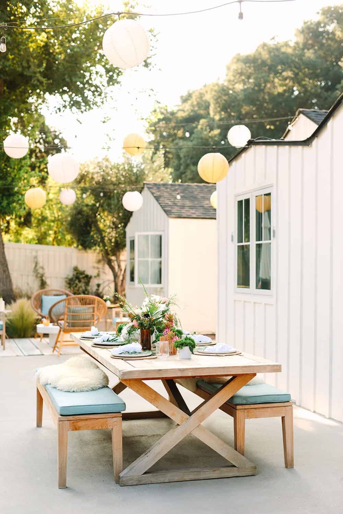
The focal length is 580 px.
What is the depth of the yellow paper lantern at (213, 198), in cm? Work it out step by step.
Endpoints: (214, 190), (214, 209)
True size: about 32.1 cm
Apparent size = 209 - 190 = 19 px
Depth = focal length * true size / apparent size = 580 * 32.1 / 19 = 979.9 cm
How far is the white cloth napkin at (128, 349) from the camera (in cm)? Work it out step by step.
Endpoints: (111, 350), (142, 348)
True size: about 21.8 cm
Apparent size = sqrt((142 - 111)^2 + (350 - 348)^2) = 31 px
Depth = focal length * true size / apparent size = 580 * 21.8 / 31 = 407.9 cm
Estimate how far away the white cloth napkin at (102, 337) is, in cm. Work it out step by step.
Endpoints: (92, 340), (112, 338)
True size: about 16.5 cm
Apparent size = sqrt((112 - 92)^2 + (340 - 338)^2) = 20 px
Depth = focal length * true size / apparent size = 580 * 16.5 / 20 = 478.5 cm
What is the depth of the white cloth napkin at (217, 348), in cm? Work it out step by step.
Endpoints: (203, 350), (236, 350)
True size: about 24.7 cm
Apparent size = 236 - 203 = 33 px
Depth = focal length * true size / apparent size = 580 * 24.7 / 33 = 434.1 cm
